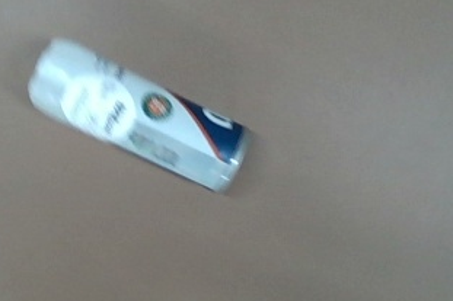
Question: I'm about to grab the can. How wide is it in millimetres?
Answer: About 69 mm, judging by the image.

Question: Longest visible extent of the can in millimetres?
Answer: It comes to about 216 mm.

